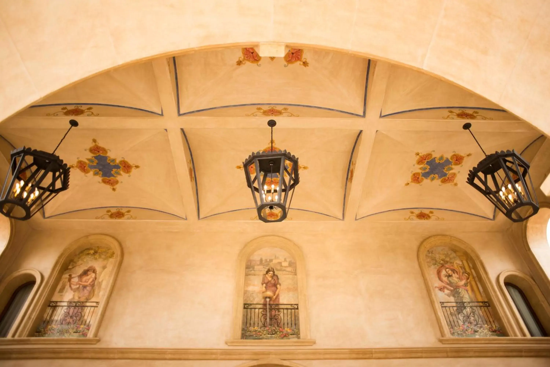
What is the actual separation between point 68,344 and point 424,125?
7489mm

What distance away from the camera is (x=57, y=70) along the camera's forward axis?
9.93 feet

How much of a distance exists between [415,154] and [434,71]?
5003mm

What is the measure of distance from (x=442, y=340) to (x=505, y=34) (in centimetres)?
568

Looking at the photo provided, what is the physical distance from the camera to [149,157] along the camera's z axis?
8.03 meters

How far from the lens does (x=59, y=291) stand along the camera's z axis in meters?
7.80

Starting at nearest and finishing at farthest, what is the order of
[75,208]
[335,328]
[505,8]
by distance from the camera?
[505,8]
[335,328]
[75,208]

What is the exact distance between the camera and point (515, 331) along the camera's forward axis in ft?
22.8

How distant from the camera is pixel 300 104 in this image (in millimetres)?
7148

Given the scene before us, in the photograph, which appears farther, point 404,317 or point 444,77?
point 404,317

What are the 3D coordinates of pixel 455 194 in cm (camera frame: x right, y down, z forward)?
(402, 25, 855)

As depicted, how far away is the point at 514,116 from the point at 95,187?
8.65 metres

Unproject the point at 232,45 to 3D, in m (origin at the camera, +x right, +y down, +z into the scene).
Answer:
(-0.38, -1.23, 3.42)

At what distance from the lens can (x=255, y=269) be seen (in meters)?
8.30

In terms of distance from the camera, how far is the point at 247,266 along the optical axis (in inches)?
329

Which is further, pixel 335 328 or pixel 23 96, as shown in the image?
pixel 335 328

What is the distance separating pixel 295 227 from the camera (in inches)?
347

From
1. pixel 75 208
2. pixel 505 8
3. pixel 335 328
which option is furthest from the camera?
pixel 75 208

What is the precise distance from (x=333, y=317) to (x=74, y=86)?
6.27 meters

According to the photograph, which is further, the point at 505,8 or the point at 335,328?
the point at 335,328

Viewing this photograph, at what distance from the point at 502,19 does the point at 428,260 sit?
6.49 meters

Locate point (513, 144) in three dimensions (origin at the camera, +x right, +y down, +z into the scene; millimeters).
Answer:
(4674, -769, 7551)

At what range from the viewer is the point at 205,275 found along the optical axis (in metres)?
7.95
